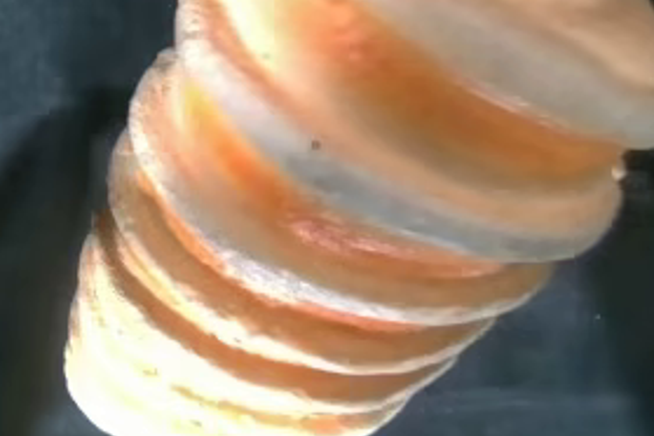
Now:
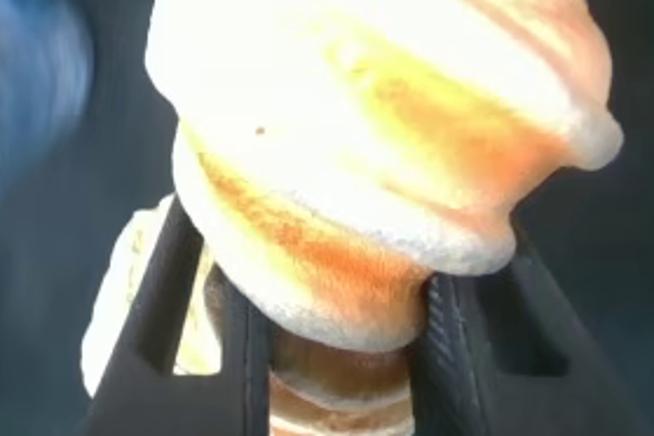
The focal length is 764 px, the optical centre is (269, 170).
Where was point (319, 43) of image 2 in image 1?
moved
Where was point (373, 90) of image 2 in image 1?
moved
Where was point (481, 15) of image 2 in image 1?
moved
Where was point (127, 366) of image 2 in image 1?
on the gripper
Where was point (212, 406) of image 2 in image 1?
on the gripper
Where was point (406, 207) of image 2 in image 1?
moved
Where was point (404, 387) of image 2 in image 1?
on the gripper
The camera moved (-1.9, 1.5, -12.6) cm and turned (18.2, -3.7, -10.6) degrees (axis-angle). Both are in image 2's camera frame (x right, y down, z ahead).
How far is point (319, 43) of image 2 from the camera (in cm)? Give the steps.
In image 1: it moved, so can't triangulate
Estimated depth ≈ 8.0 cm
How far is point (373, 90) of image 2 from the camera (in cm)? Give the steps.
In image 1: it moved, so can't triangulate
Estimated depth ≈ 8.0 cm
